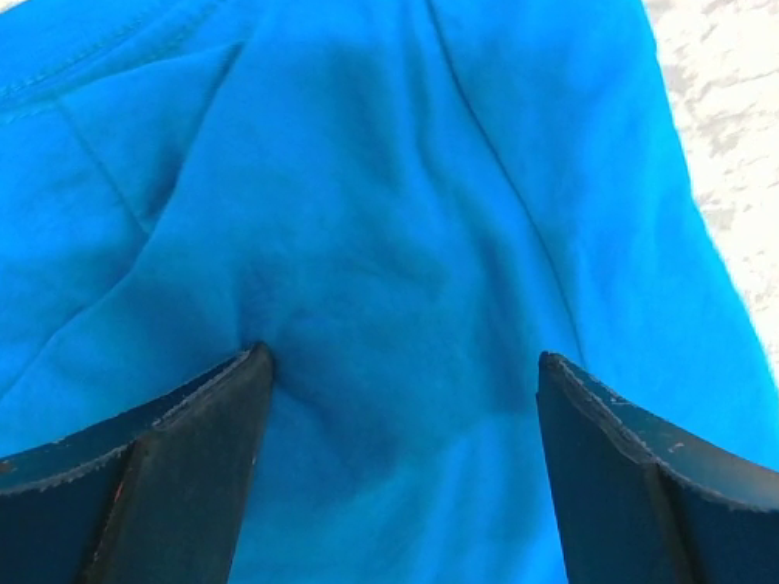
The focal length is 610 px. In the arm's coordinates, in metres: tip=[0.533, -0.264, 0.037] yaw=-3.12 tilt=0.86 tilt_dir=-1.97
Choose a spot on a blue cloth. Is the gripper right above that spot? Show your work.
Blue cloth: pixel (370, 146)
Where the gripper would land: (381, 351)
Gap right in the picture ~ -0.003 m
Gap up in the picture ~ 0.054 m
Picture right, in the arm's axes = (cos(yaw), sin(yaw)) = (cos(-3.12), sin(-3.12)) = (-1.000, -0.022)
Picture up, in the arm's axes = (-sin(yaw), cos(yaw)) = (0.022, -1.000)
Move = gap right * picture right + gap up * picture up = -0.003 * (-1.000, -0.022) + 0.054 * (0.022, -1.000) = (0.004, -0.054) m
New position = tip + move = (0.533, -0.264) + (0.004, -0.054) = (0.537, -0.318) m
Distance to move = sqrt(0.004**2 + (-0.054)**2) = 0.054 m
Lined up (within 0.02 m)? 0.054 >= 0.02, so no
